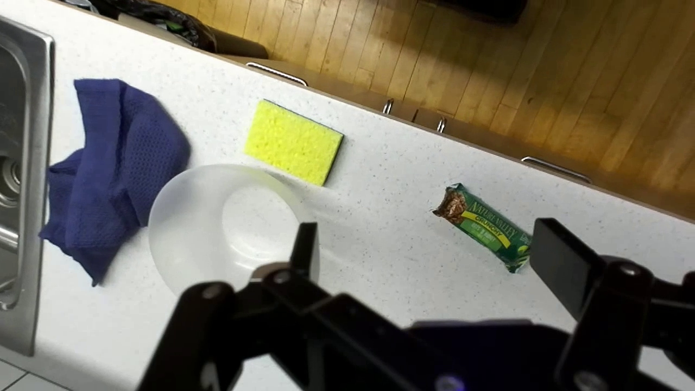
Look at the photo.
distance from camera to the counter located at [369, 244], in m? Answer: 0.523 metres, roughly.
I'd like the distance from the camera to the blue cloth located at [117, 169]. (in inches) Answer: 20.1 inches, roughly.
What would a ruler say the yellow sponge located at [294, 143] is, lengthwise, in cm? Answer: around 11.3 centimetres
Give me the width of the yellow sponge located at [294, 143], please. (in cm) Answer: About 7.4 centimetres.
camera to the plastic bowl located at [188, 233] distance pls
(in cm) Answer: It's roughly 52.6 centimetres from the lens.
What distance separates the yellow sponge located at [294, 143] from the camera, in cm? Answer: 49.0 centimetres, roughly.
